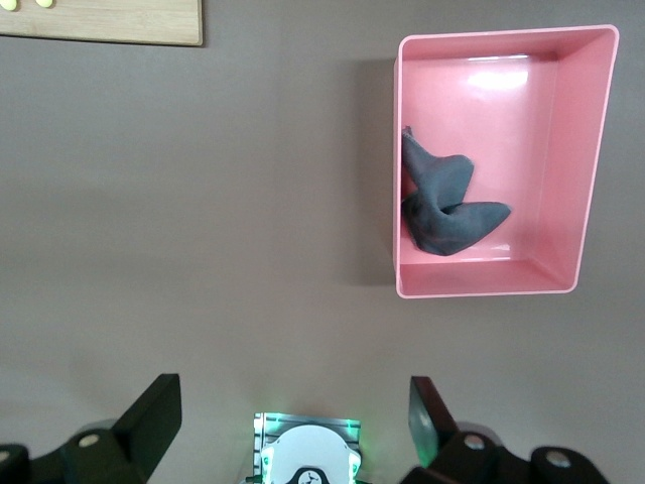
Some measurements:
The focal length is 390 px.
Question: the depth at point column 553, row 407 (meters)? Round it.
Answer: 0.70 m

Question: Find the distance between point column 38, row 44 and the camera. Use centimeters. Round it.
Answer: 53 cm

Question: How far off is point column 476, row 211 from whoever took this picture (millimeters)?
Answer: 553 mm

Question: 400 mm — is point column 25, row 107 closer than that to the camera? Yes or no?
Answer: no

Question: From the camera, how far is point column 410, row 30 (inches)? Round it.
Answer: 20 in

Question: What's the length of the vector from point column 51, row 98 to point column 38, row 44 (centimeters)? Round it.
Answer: 7 cm

